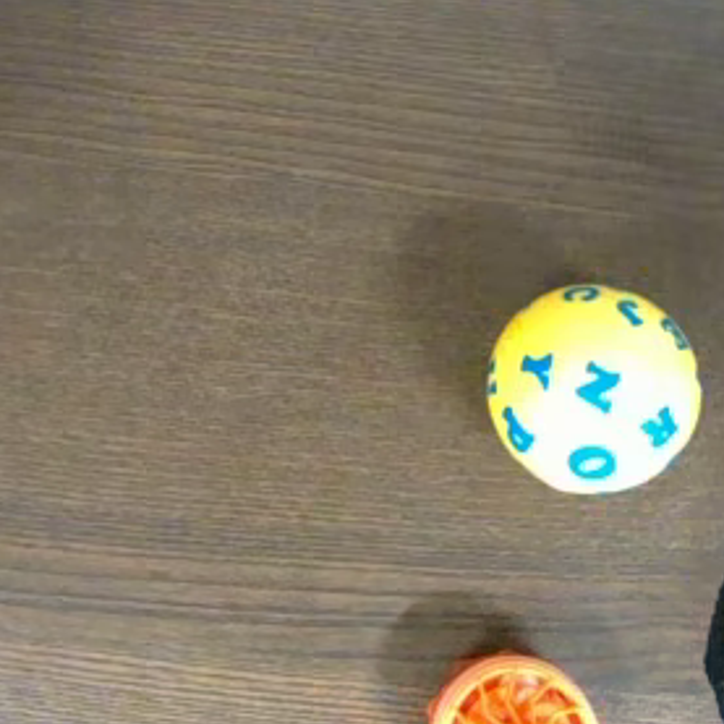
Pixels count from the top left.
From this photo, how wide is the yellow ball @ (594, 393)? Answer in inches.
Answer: It's about 2.4 in across.
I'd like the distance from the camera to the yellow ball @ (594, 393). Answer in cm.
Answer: Around 24.5 cm.
